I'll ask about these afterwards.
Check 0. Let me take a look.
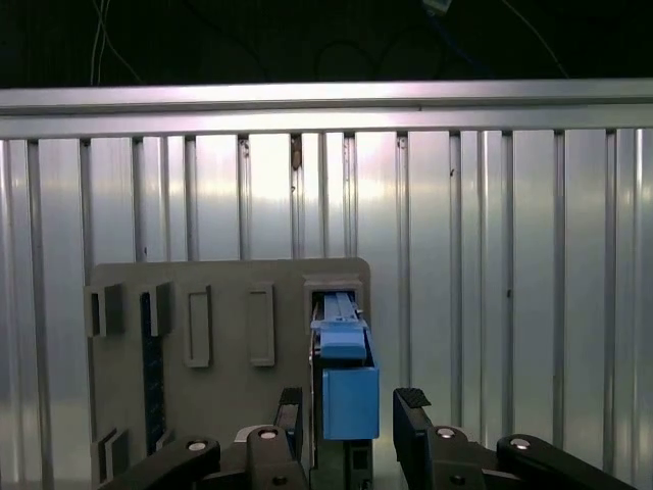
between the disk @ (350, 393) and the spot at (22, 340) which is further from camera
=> The spot at (22, 340)
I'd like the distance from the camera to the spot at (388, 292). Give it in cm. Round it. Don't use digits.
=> Thirty-one centimetres
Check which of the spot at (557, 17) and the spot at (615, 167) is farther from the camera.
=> The spot at (557, 17)
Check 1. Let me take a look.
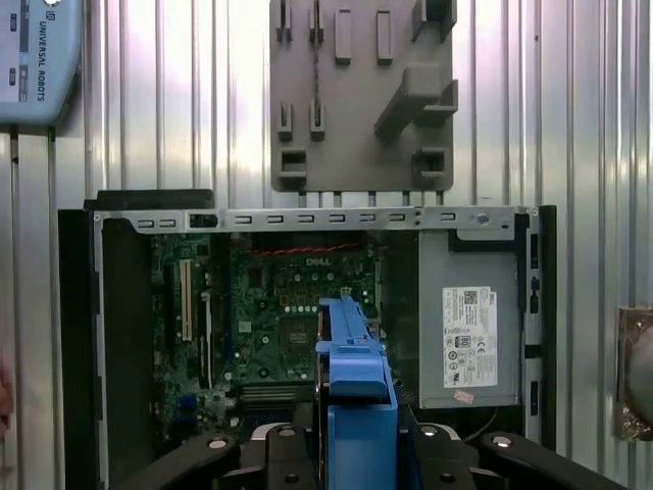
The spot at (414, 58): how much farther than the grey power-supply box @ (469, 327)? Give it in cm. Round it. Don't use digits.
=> Fifteen centimetres
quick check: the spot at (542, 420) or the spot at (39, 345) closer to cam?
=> The spot at (542, 420)
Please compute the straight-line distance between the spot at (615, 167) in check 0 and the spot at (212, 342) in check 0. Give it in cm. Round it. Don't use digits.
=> Thirty-three centimetres
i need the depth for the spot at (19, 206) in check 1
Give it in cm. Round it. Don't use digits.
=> Forty-five centimetres
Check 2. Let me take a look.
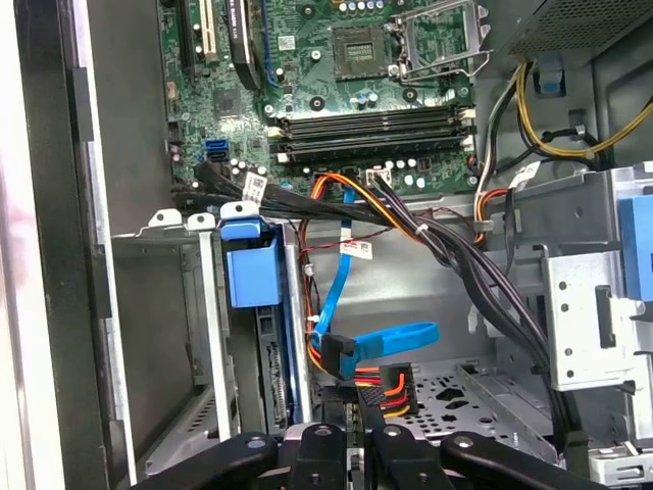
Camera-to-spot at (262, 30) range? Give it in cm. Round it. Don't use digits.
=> Thirty centimetres
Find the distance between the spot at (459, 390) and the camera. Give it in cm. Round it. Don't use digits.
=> Thirty centimetres
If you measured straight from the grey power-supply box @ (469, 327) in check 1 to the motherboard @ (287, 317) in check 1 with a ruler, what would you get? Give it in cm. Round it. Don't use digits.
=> Twenty centimetres
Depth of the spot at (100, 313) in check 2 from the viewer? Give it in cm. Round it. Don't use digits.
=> Seventeen centimetres
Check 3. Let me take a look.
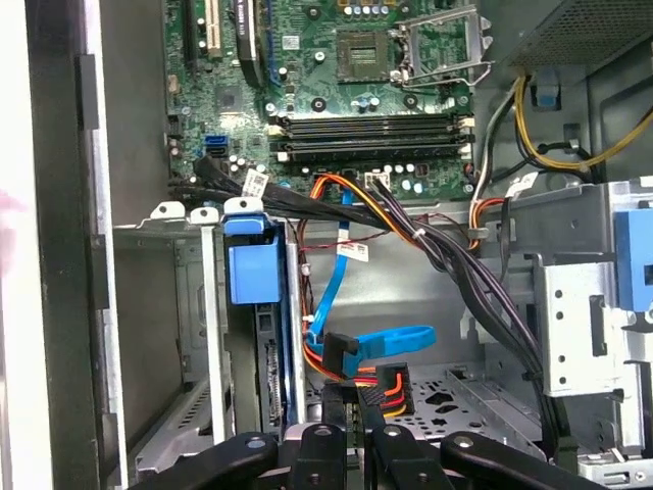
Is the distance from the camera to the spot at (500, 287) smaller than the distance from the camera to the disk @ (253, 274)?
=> No
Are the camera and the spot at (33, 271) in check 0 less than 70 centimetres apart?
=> Yes
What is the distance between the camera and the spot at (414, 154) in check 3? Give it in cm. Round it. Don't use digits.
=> Thirty-two centimetres
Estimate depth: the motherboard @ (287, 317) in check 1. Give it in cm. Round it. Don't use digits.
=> Forty-four centimetres
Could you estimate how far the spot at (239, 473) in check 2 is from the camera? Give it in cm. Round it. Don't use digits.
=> Ten centimetres
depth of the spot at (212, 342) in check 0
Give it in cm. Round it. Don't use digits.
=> Thirty centimetres
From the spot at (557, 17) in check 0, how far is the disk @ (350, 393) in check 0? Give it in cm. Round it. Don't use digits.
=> One hundred twenty-five centimetres
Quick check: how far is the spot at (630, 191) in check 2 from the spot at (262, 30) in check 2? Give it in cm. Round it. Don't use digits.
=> Twenty-six centimetres
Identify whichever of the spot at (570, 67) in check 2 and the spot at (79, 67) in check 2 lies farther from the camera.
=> The spot at (570, 67) in check 2
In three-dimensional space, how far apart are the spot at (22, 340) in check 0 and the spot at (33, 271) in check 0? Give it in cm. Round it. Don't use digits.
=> Five centimetres
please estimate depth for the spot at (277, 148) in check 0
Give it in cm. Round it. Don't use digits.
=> Thirty-one centimetres
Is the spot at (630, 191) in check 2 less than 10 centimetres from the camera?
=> No
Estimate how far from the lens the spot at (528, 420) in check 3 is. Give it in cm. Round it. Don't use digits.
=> Twenty-five centimetres
